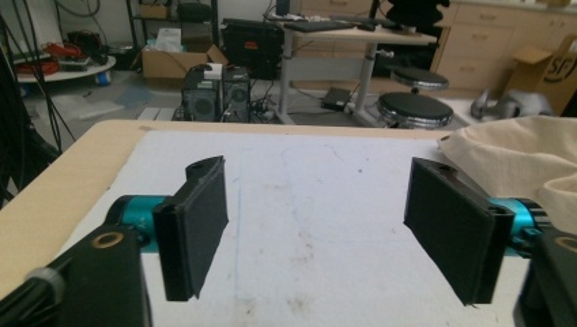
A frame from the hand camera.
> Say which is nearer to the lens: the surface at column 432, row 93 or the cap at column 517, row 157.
the cap at column 517, row 157
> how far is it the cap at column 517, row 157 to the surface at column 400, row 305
~0.22 m
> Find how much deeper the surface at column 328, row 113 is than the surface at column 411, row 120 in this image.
~1.03 m
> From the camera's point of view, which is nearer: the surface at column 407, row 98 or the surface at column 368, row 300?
the surface at column 368, row 300
